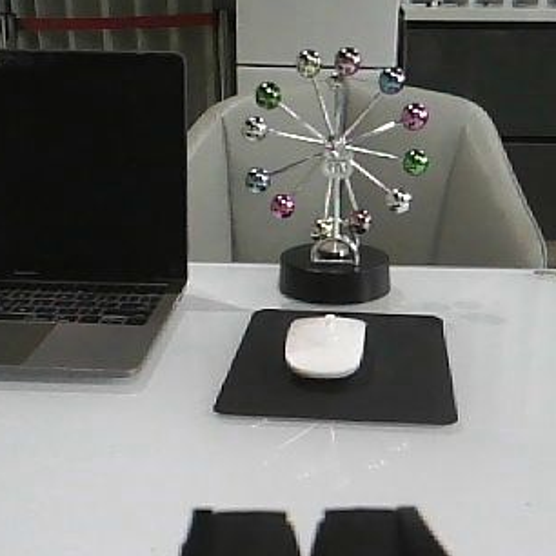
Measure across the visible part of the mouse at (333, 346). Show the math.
True size ≈ 5.5 cm
Edge pixels: (285, 343), (361, 349)
Size in the image = √((361 − 285)² + (349 − 343)²) = 76 px
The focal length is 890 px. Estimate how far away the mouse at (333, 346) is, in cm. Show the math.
Depth = focal length × true size / size in the image = 890 × 5.5 / 76 = 64.4 cm
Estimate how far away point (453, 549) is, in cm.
44.8
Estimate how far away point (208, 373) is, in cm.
65.8
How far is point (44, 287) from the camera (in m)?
0.82
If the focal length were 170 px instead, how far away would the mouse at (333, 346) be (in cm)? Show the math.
Depth = focal length × true size / size in the image = 170 × 5.5 / 76 = 12.3 cm
